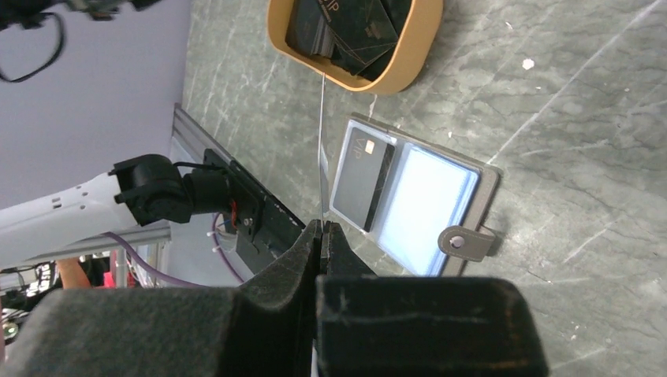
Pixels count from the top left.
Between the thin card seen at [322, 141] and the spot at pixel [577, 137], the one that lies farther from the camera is the thin card seen at [322, 141].
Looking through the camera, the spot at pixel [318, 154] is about 14.8 in away.
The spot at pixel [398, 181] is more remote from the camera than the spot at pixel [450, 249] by 2.5 in.
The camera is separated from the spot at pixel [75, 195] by 16.1 in.
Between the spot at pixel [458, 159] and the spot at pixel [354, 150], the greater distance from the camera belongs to the spot at pixel [354, 150].
